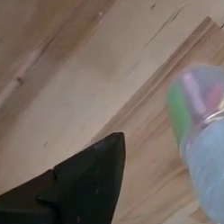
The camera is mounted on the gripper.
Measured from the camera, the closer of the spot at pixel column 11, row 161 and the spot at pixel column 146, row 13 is the spot at pixel column 146, row 13.
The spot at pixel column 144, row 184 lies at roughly 0.156 meters from the camera.
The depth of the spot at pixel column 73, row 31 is 0.112 meters.
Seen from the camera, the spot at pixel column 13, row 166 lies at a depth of 0.143 meters.
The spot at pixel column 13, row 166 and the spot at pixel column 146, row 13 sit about 0.089 meters from each other.
